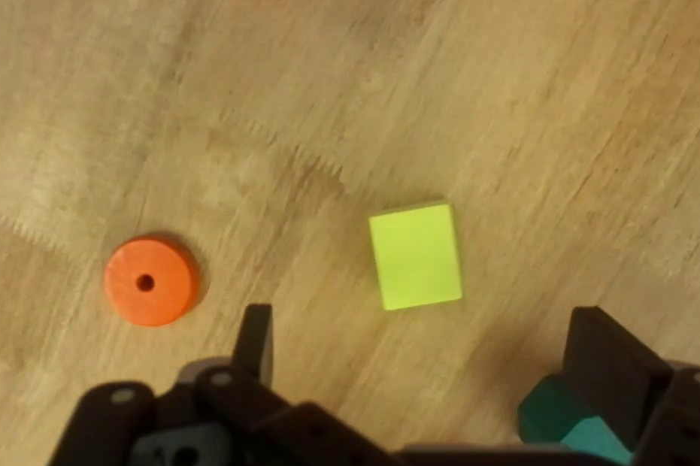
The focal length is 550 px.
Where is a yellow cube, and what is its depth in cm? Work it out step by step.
Position in the image: (416, 256)
Opposite edges: (408, 208), (424, 305)
Apparent size = sqrt((424 - 408)**2 + (305 - 208)**2) = 98 px
Physical size ~ 3.4 cm
Distance from the camera = focal length * physical size / apparent size = 550 * 3.4 / 98 = 19.1 cm
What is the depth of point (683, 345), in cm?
22.0
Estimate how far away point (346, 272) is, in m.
0.224
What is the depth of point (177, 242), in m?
0.224
